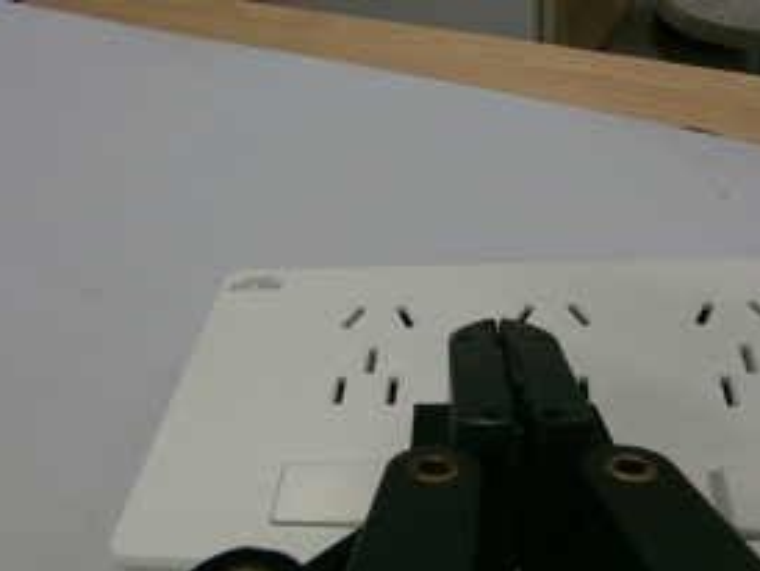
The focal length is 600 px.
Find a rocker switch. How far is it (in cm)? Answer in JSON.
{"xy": [323, 492], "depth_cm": 12.5}
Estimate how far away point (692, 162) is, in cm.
22.8
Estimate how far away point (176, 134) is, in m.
0.281
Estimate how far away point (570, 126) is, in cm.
25.2
